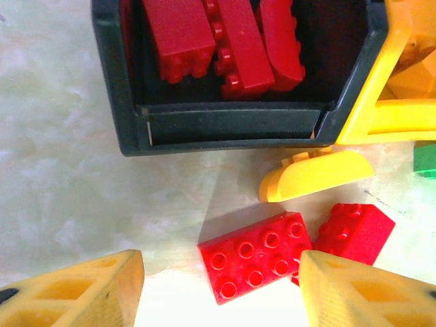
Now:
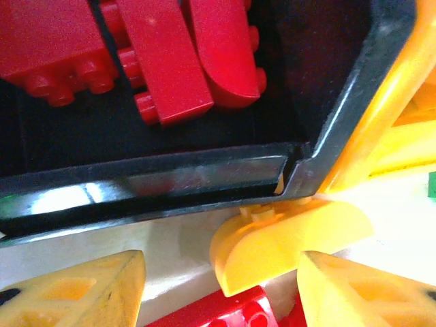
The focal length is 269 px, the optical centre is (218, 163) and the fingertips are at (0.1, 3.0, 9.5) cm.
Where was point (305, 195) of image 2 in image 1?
[329, 141]
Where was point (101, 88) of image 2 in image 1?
[199, 74]
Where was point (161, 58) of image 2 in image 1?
[245, 52]
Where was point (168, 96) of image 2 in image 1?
[248, 74]
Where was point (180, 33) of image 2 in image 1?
[257, 40]
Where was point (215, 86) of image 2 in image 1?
[276, 71]
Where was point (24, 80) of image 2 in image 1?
[168, 60]
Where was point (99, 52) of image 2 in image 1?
[211, 47]
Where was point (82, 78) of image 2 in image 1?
[198, 62]
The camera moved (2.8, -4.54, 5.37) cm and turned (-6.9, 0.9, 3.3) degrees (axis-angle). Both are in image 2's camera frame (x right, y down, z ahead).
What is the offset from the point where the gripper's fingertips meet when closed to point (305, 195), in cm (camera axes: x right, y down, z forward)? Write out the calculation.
Same point in image 1: (329, 141)
Lens distortion: small
Corrected for the turn = (329, 141) rotated by (6.9, -0.9, -3.3) degrees = (324, 102)
Parallax in y = 102 - 195 = -93 px
Pixels from centre = 102 - 163 = -61 px
Depth = (focal length · move down - pixels from centre · move ahead) / parallax = (269 · (-4.54) - (-61) · 5.37) / (-93) = (-1221.26 - (-327.57)) / (-93) = -893.69 / (-93) = 9.6 cm
Right of the camera = (x - centre x) · depth / focal length = (305 - 218) · 9.6 / 269 = 3.1 cm
Down from the camera = (y - centre y) · depth / focal length = (195 - 163) · 9.6 / 269 = 1.1 cm
From the fingertips = (right, down, depth) - fingertips = (3.1, 1.1, 9.6) - (0.1, 3.0, 9.5) = (3.0, -1.9, 0.1) cm
Between the fingers? maybe
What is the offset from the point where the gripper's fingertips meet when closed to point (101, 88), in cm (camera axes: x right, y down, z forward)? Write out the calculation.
Same point in image 1: (199, 74)
Lens distortion: small
Corrected for the turn = (199, 74) rotated by (6.9, -0.9, -3.3) degrees = (187, 38)
Parallax in x = 187 - 101 = 86 px
Pixels from centre = 187 - 218 = -31 px
Depth = (focal length · move right - pixels from centre · move ahead) / parallax = (269 · 2.8 - (-31) · 5.37) / 86 = (753.2 - (-166.47)) / 86 = 919.67 / 86 = 10.7 cm
Right of the camera = (x - centre x) · depth / focal length = (101 - 218) · 10.7 / 269 = -4.7 cm
Down from the camera = (y - centre y) · depth / focal length = (88 - 163) · 10.7 / 269 = -3.0 cm
From the fingertips = (right, down, depth) - fingertips = (-4.7, -3.0, 10.7) - (0.1, 3.0, 9.5) = (-4.8, -6.0, 1.2) cm
Between the fingers? no
